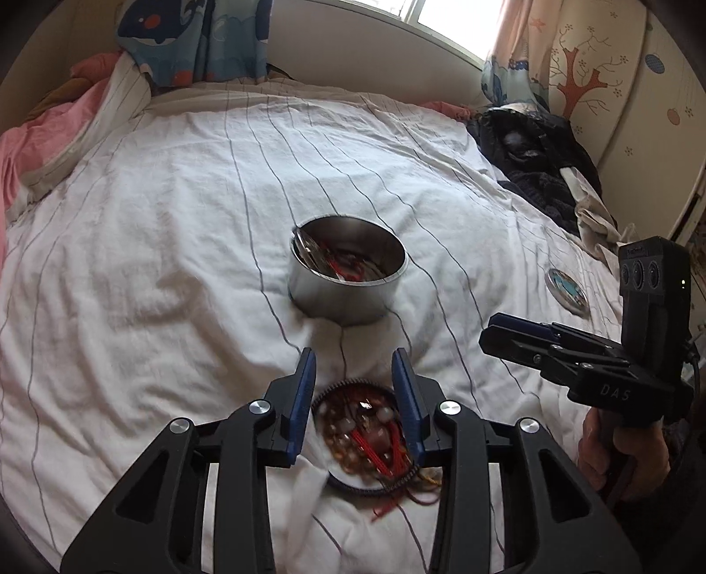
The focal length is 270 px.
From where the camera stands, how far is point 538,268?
37.8 centimetres

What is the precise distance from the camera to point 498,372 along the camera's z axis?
22.4 centimetres

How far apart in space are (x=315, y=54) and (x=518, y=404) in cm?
114.9

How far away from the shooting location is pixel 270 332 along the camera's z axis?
0.18m

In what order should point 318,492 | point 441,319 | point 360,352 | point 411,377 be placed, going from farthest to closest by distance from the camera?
point 441,319, point 360,352, point 318,492, point 411,377

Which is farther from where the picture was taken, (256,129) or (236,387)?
(256,129)

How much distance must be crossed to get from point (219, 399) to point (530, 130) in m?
0.98

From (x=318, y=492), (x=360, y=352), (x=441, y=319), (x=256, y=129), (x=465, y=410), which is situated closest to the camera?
(x=465, y=410)

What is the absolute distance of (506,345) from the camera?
5.64 inches

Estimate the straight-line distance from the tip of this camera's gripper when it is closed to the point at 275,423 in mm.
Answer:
61

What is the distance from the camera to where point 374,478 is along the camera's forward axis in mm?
138

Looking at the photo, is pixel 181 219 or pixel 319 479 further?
pixel 181 219

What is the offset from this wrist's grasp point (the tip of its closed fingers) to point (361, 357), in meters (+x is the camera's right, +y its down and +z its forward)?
(0.008, 0.016, 0.065)

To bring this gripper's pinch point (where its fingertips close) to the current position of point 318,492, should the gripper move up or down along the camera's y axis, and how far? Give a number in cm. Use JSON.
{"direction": "down", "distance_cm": 8.1}

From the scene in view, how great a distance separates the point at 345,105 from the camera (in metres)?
0.69

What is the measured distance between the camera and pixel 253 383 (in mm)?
155

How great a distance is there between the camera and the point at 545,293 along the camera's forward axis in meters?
0.33

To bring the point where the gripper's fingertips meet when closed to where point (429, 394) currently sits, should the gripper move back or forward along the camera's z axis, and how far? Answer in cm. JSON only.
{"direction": "back", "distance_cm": 4.4}

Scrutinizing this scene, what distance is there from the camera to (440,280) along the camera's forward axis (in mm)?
268

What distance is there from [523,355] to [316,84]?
3.604 feet

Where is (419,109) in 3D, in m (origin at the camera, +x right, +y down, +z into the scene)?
(0.263, -0.682, 0.854)

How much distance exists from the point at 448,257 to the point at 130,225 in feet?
1.14

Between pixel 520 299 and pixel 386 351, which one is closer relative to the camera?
pixel 386 351

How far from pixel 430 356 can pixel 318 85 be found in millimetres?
1054

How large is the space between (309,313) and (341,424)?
93 mm

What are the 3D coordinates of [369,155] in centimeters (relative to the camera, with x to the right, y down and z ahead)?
(3.7, -27.4, 51.4)

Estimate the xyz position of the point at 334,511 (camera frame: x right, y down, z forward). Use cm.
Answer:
(-0.9, 12.4, 11.3)
